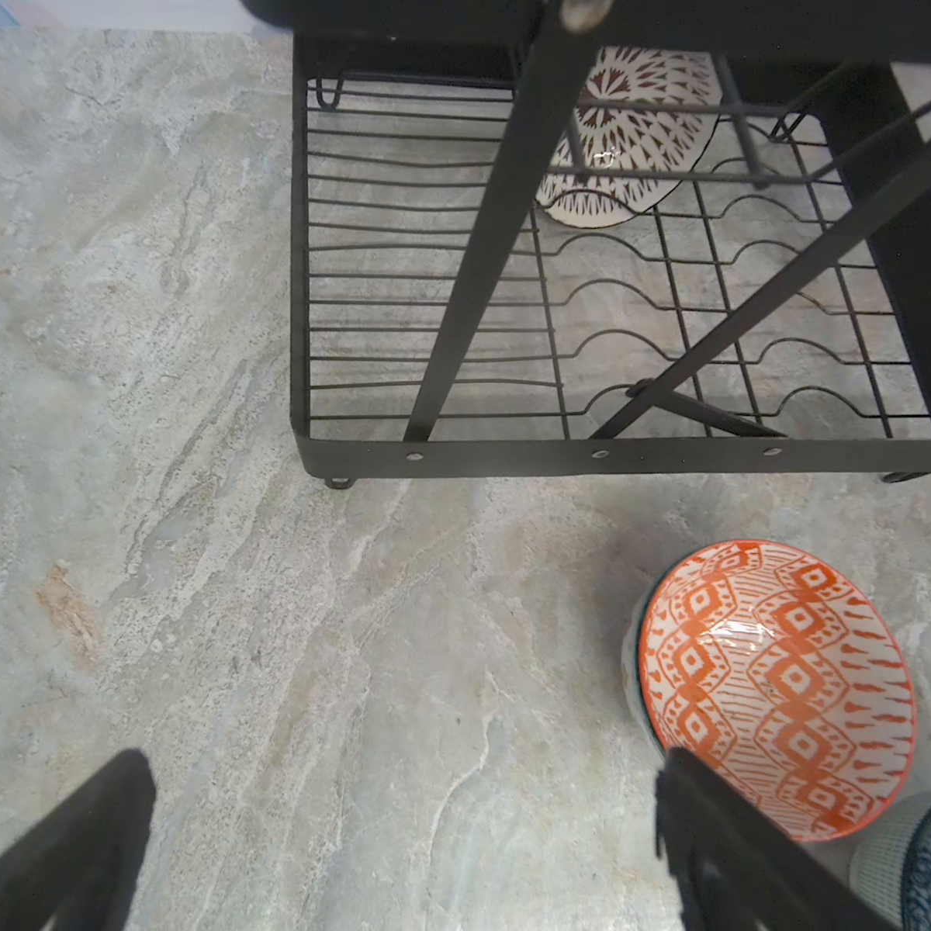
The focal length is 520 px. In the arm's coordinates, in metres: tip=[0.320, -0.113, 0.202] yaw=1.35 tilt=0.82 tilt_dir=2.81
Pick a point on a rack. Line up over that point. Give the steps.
Rack: at (580, 357)
Going straight down, the gripper lands at: (366, 708)
Error right in the picture ~ 0.138 m
Error up in the picture ~ 0.199 m
Picture right, in the arm's axes = (cos(yaw), sin(yaw)) = (cos(1.35), sin(1.35)) = (0.219, 0.976)
Picture up, in the arm's axes = (-sin(yaw), cos(yaw)) = (-0.976, 0.219)
Move = error right * picture right + error up * picture up = 0.138 * (0.219, 0.976) + 0.199 * (-0.976, 0.219) = (-0.164, 0.178) m
New position = tip + move = (0.320, -0.113) + (-0.164, 0.178) = (0.156, 0.065) m
Length of the move = sqrt((-0.164)**2 + 0.178**2) = 0.242 m
Already lined up (within 0.02 m)? 0.242 >= 0.02, so no
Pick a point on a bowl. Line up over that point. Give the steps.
Bowl: at (766, 680)
Going straight down, the gripper lands at: (366, 708)
Error right in the picture ~ 0.206 m
Error up in the picture ~ 0.010 m
Picture right, in the arm's axes = (cos(yaw), sin(yaw)) = (cos(1.35), sin(1.35)) = (0.219, 0.976)
Picture up, in the arm's axes = (-sin(yaw), cos(yaw)) = (-0.976, 0.219)
Move = error right * picture right + error up * picture up = 0.206 * (0.219, 0.976) + 0.010 * (-0.976, 0.219) = (0.035, 0.203) m
New position = tip + move = (0.320, -0.113) + (0.035, 0.203) = (0.355, 0.090) m
Length of the move = sqrt(0.035**2 + 0.203**2) = 0.206 m
Already lined up (within 0.02 m)? 0.206 >= 0.02, so no
